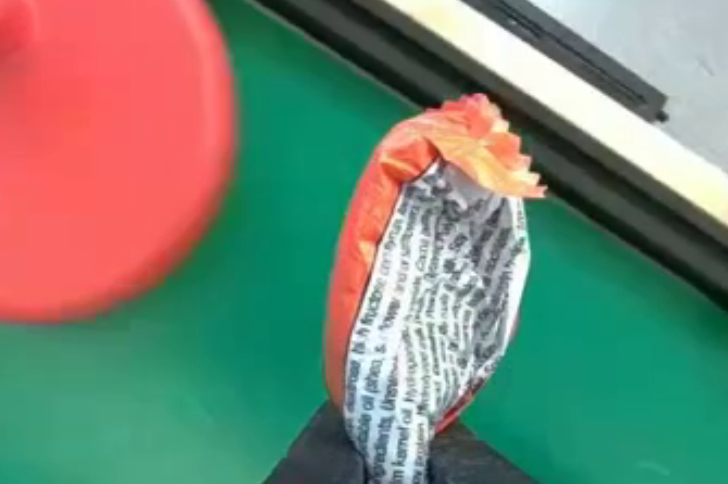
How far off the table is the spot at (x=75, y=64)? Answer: 0.030 m
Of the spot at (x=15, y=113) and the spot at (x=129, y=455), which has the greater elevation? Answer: The spot at (x=15, y=113)
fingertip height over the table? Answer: 0.154 m
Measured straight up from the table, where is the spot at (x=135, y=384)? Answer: 0.000 m
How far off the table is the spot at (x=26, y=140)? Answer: 0.030 m
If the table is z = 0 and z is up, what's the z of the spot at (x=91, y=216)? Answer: 0.029 m
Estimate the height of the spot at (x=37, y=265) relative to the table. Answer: 0.028 m
